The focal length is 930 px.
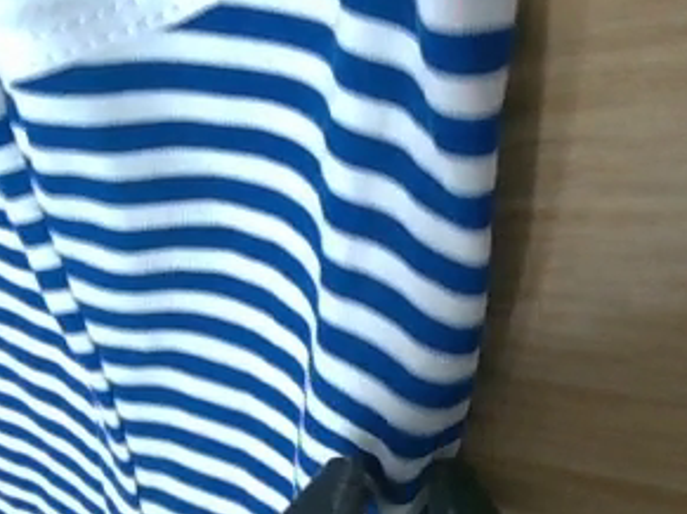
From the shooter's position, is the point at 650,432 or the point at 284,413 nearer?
the point at 650,432

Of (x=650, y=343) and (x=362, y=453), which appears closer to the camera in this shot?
(x=650, y=343)

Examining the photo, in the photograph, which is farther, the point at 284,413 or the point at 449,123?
the point at 284,413

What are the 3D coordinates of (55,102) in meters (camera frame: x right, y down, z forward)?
(-0.051, -0.027, 0.173)

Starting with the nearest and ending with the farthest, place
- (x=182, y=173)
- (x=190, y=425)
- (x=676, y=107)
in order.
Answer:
(x=676, y=107)
(x=182, y=173)
(x=190, y=425)

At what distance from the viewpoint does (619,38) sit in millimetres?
106

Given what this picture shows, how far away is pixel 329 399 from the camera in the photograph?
14.2 centimetres

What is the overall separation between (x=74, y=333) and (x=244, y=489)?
5.5cm

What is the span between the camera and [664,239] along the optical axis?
10.8 centimetres

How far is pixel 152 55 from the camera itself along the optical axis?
15.7cm

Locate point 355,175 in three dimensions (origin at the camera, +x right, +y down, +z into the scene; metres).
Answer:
(0.002, -0.011, 0.128)

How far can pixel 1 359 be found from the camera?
25.1 centimetres

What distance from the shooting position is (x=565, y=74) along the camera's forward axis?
11.3 cm

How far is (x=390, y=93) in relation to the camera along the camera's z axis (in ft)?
0.40

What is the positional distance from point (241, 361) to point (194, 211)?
1.16 inches

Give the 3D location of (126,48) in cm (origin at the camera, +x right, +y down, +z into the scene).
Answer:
(-3.5, -3.4, 15.9)

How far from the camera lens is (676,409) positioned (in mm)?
113

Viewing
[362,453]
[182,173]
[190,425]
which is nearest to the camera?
[362,453]

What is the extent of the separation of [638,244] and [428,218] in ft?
0.09

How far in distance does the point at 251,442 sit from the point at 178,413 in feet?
0.07

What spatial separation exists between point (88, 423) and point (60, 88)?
0.09 m

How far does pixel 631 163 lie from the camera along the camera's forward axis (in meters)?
0.11

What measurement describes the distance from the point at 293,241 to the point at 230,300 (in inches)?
0.92
